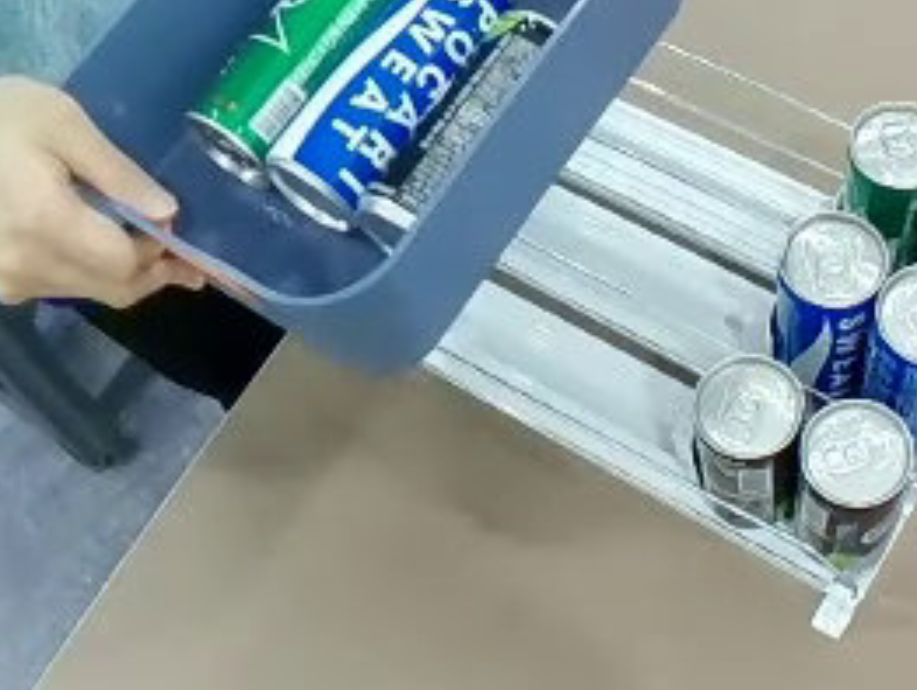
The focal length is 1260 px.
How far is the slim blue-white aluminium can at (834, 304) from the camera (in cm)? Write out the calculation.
Actual size ≈ 4.6 cm
Opposite edges: (777, 293), (873, 313)
Size in pixels = √((873 - 777)² + (313 - 293)²) = 98 px
Depth = focal length × actual size / size in pixels = 1260 × 4.6 / 98 = 59.1 cm
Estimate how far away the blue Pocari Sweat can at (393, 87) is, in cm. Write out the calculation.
Actual size ≈ 5.0 cm
Opposite edges: (349, 53), (432, 118)
Size in pixels = √((432 - 349)² + (118 - 53)²) = 105 px
Depth = focal length × actual size / size in pixels = 1260 × 5.0 / 105 = 60.0 cm
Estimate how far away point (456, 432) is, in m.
0.723
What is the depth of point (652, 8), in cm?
59.3
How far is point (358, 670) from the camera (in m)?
0.674
